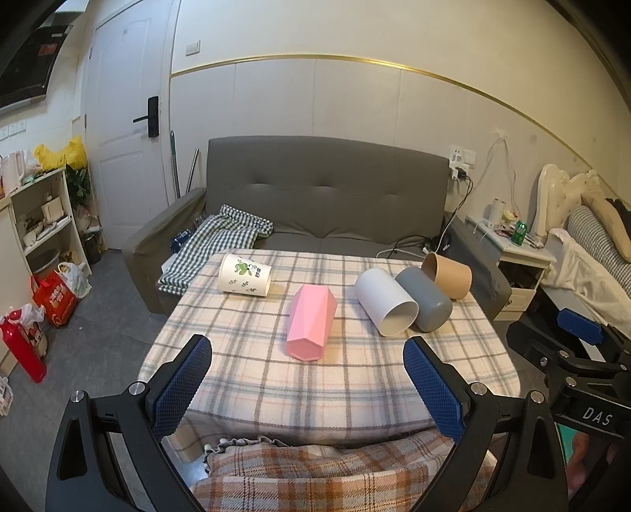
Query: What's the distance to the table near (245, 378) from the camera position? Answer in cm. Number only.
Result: 28.1
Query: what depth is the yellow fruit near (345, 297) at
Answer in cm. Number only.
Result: No yellow fruit in this image
